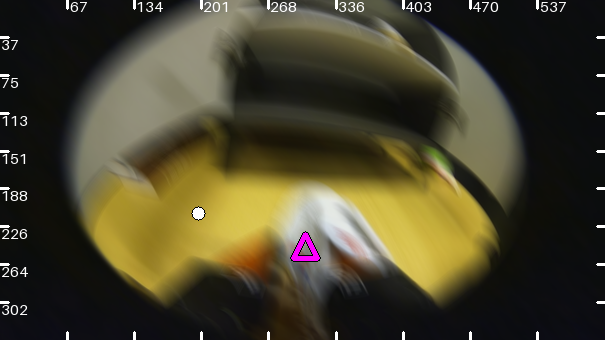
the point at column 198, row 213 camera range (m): 0.178
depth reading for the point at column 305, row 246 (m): 0.116
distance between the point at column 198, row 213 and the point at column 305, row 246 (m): 0.167
